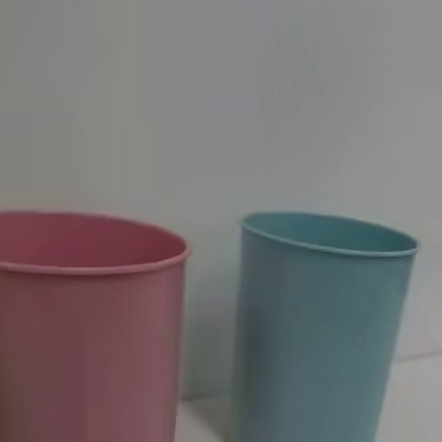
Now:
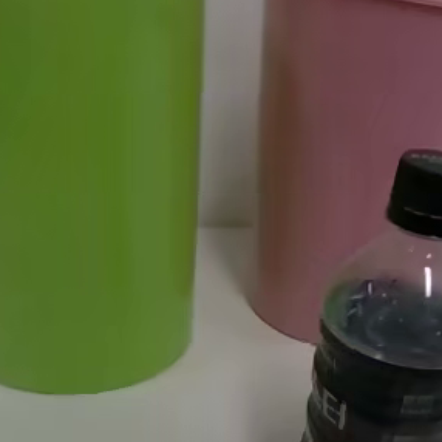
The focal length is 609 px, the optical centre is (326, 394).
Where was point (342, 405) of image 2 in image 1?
out of view
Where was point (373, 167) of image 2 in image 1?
[72, 408]
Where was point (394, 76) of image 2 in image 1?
[73, 333]
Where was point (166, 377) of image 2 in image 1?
out of view
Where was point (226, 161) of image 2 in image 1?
out of view
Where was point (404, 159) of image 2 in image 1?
out of view
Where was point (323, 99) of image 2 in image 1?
[7, 358]
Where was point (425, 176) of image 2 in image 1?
out of view
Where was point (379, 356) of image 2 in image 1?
out of view
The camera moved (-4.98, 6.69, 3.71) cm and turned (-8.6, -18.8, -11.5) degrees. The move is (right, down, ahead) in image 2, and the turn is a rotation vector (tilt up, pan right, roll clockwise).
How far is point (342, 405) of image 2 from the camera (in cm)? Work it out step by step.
Match in image 1: out of view, so can't triangulate
Estimated depth ≈ 24.2 cm
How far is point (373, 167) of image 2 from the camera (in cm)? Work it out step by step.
Match in image 1: (72, 408)
Lens distortion: small
Without the rotation = (72, 408) rotated by (8.6, 18.8, 11.5) degrees = (294, 290)
Shift in y = 290 - 167 = 123 px
Pixels from centre = 290 - 394 = -104 px
Depth = (focal length * move down - pixels from centre * move ahead) / shift = (609 * 6.69 - (-104) * 3.71) / 123 = (4074.21 - (-385.84)) / 123 = 4460.05 / 123 = 36.3 cm
